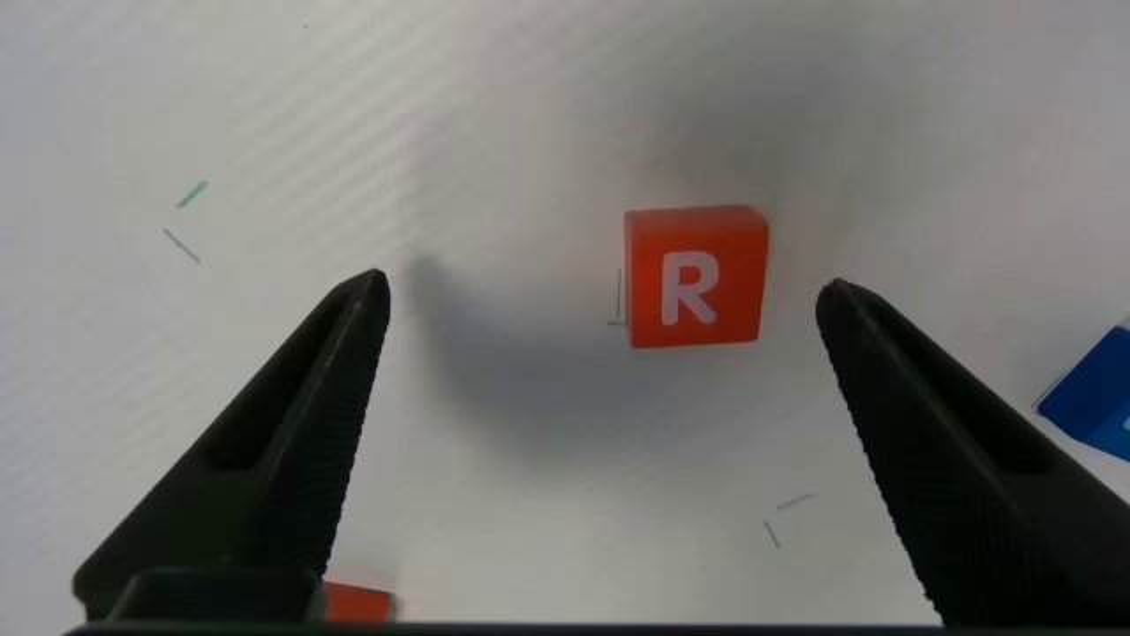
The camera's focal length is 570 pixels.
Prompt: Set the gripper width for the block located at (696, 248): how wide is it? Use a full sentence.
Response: The real width of the block located at (696, 248) is roughly 1.2 inches.

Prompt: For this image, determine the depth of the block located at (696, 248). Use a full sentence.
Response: Along the camera's viewing axis, the block located at (696, 248) is 4.7 inches out.

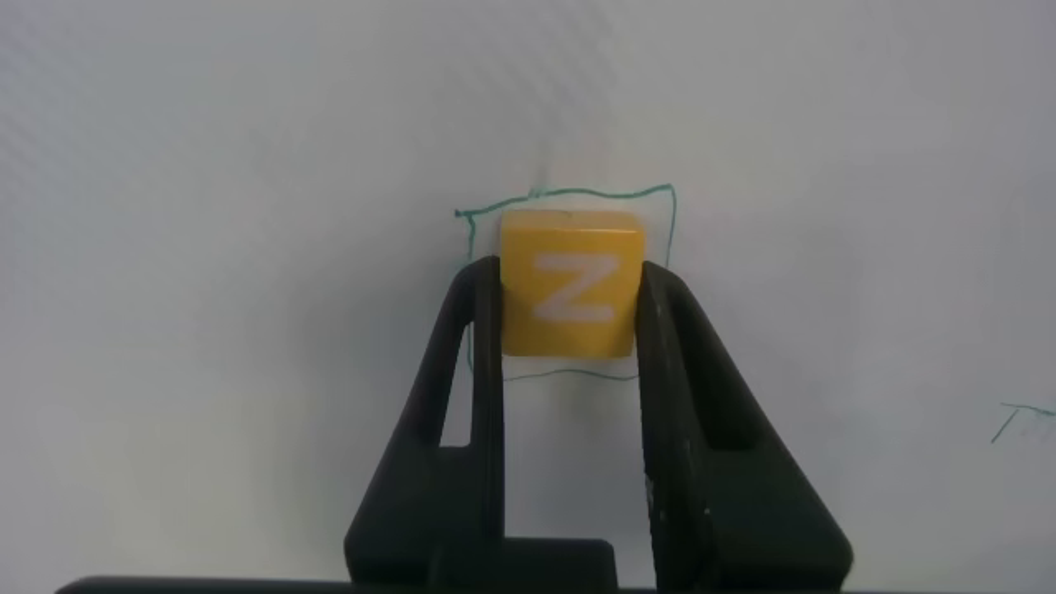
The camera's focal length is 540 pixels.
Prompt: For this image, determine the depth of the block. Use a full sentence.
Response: Along the camera's viewing axis, the block is 4.3 inches out.

